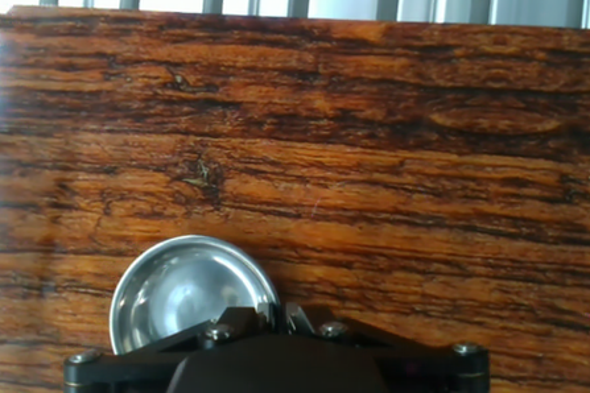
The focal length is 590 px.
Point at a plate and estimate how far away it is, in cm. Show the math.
Location: (193, 294)
Edge pixels: (112, 303), (261, 270)
Span in the image = sqrt((261 - 112)^2 + (303 - 270)^2) = 153 px
True span: about 6.5 cm
Depth = focal length * true span / span in the image = 590 * 6.5 / 153 = 25.1 cm
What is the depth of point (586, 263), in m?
0.255
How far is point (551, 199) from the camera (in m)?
0.257
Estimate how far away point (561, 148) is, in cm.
25.6
